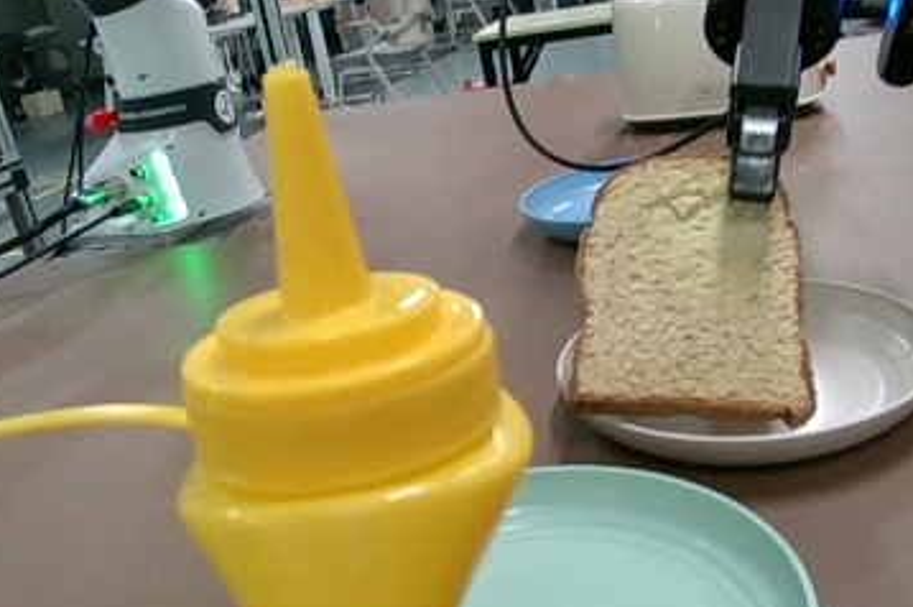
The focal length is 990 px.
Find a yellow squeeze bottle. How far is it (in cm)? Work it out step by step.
Location: (360, 439)
Opposite edges: (198, 461), (485, 543)
Span in pixels = √((485 - 198)² + (543 - 461)²) = 298 px
True span ≈ 3.5 cm
Depth = focal length · true span / span in pixels = 990 · 3.5 / 298 = 11.6 cm
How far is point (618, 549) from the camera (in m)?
0.406
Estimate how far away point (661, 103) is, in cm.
114.3
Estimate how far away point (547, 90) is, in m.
1.541
